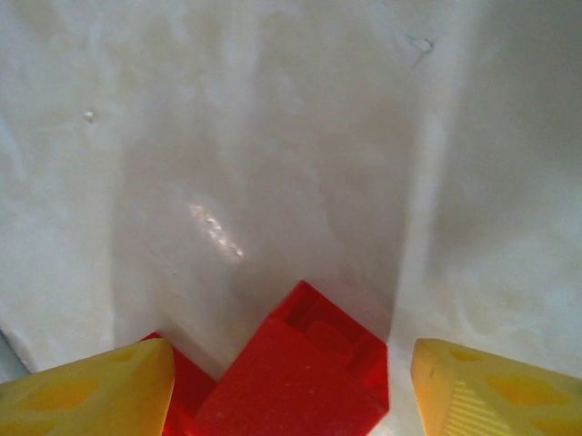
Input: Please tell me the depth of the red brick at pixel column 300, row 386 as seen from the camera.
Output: 7.8 centimetres
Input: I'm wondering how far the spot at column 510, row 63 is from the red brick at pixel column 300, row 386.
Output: 9.3 centimetres
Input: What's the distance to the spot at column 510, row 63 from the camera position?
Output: 8.9 centimetres
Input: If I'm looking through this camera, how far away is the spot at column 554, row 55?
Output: 8.7 centimetres
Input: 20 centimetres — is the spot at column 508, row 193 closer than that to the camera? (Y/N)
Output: Y
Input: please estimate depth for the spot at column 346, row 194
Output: 10.2 centimetres
